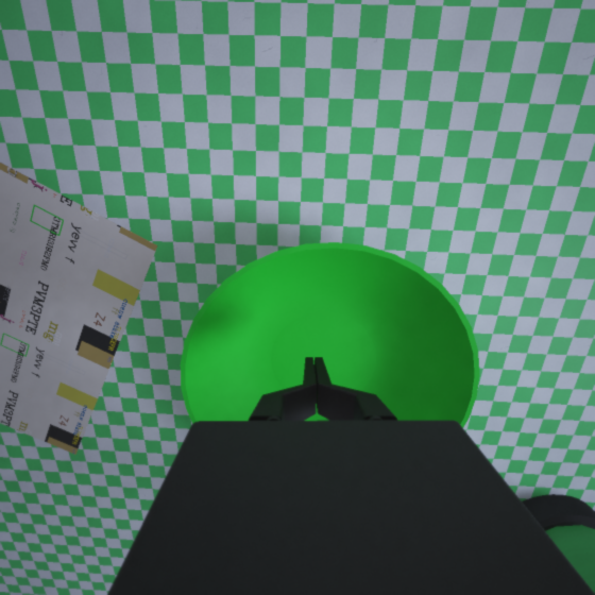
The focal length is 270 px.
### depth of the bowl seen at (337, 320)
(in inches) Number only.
7.5

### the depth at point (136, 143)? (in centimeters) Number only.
16.5

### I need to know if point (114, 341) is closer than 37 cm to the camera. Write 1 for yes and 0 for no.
1

